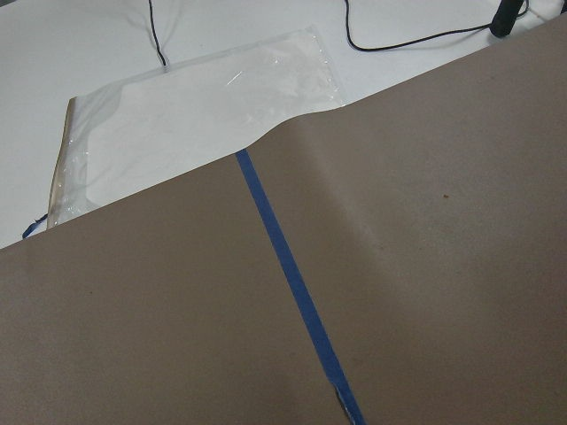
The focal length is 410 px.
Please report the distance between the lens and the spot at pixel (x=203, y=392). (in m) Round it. 0.25 m
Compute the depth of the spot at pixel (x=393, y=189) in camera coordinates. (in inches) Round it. 12 in
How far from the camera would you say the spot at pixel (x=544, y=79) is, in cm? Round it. 33 cm
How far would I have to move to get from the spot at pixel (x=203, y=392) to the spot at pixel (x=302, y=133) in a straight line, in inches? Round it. 8 in
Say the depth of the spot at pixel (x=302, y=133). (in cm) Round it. 34 cm
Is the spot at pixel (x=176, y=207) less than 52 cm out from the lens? Yes
